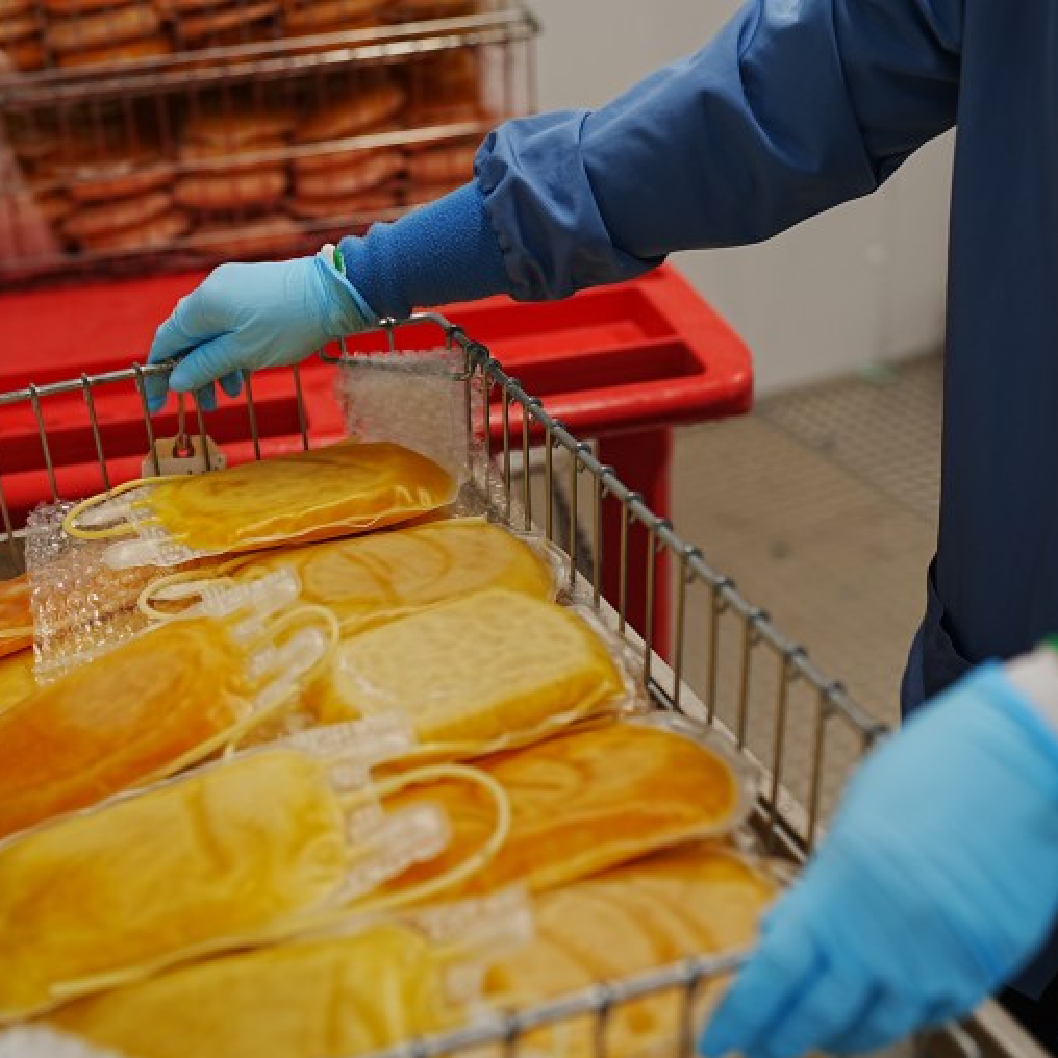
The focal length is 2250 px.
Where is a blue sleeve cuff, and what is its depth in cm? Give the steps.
Position in the image: (427, 257)
Opposite edges: (346, 278), (496, 238)
Size in pixels = √((496 − 346)² + (278 − 238)²) = 155 px
Real size ≈ 8.6 cm
Distance from the camera = focal length × real size / size in pixels = 2250 × 8.6 / 155 = 124.8 cm
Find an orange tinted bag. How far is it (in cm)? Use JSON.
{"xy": [117, 727], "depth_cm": 96.8}
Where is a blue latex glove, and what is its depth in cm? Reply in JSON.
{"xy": [917, 882], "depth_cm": 79.2}
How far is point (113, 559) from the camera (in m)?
1.092
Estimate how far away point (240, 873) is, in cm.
87.8
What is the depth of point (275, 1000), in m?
0.838
